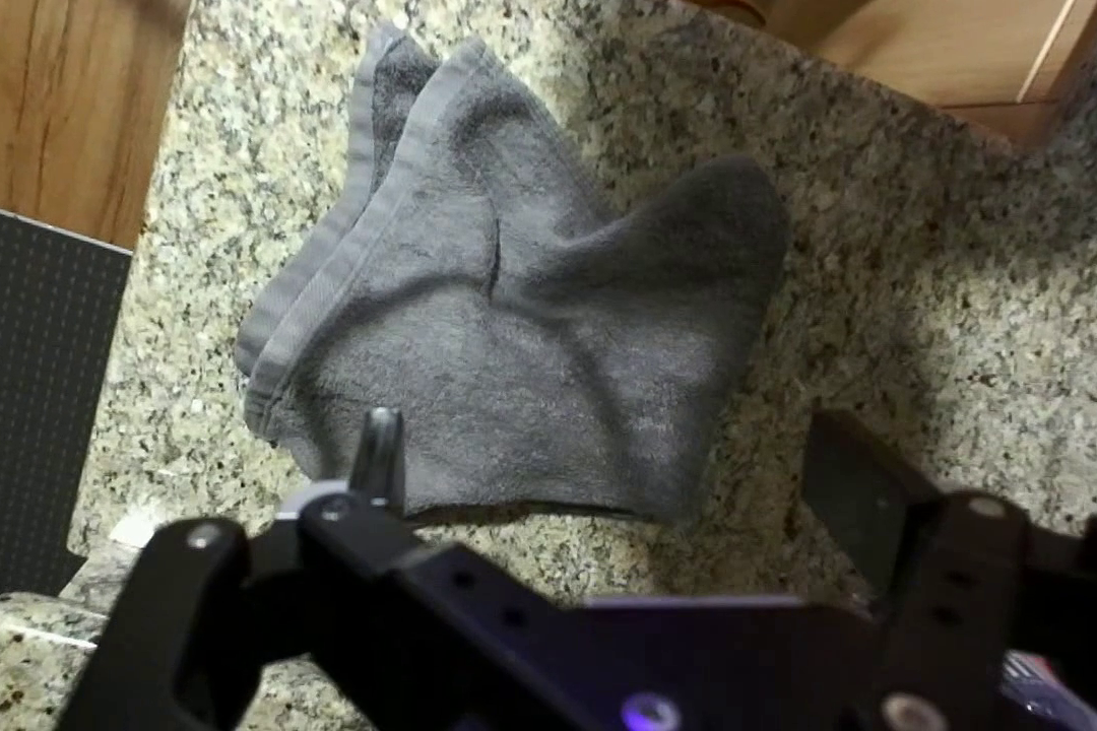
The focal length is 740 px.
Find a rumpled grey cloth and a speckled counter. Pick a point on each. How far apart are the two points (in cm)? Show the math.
Rumpled grey cloth: pixel (486, 356), depth: about 51.8 cm
Speckled counter: pixel (974, 335), depth: about 53.3 cm
Gap across the image: about 35.0 cm
Depth gap = 53.3 - 51.8 = 1.5 cm
Total distance = sqrt(gap across the image^2 + depth gap^2) = sqrt(35.0^2 + 1.5^2) = 35.0 cm
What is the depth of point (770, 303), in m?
0.519
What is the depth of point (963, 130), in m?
0.493
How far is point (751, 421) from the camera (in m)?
0.545
